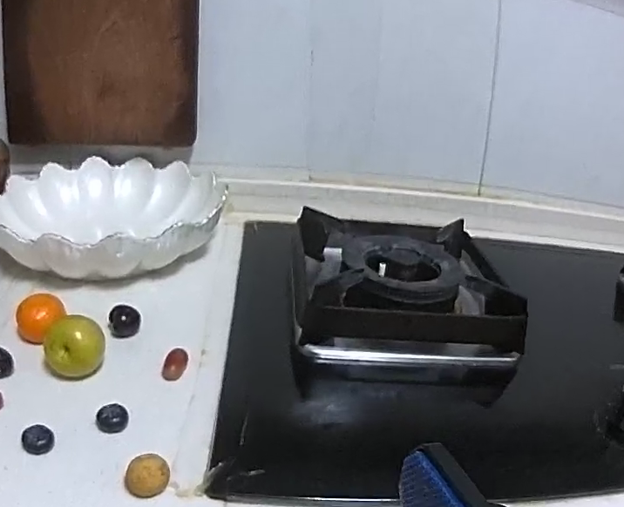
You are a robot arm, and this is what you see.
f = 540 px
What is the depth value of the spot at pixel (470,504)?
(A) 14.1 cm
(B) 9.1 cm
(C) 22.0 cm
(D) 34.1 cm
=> B
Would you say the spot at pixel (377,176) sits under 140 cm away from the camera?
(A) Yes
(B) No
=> A
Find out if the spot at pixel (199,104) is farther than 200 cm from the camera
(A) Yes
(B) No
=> B
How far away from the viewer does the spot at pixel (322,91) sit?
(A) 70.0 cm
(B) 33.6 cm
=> A
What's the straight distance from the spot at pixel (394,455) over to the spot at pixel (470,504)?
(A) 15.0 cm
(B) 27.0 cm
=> B
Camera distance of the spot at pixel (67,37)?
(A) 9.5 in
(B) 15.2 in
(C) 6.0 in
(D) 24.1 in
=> D
